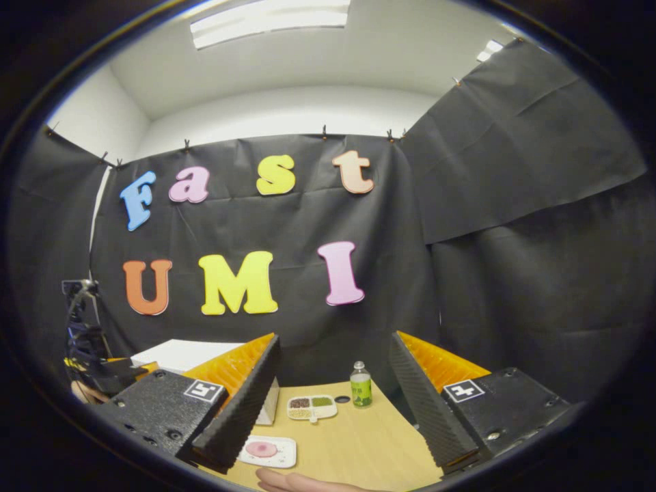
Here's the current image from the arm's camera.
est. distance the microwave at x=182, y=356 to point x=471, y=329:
99.9 cm.
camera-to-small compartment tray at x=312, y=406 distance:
53.3 cm.
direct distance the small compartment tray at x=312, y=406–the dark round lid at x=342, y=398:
11.6 cm.
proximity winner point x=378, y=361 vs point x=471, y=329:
Point x=471, y=329.
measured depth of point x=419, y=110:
148.2 cm.
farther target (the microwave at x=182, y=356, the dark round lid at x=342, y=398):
The dark round lid.
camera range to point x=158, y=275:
76.7 cm.
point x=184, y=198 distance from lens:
84.2 cm.
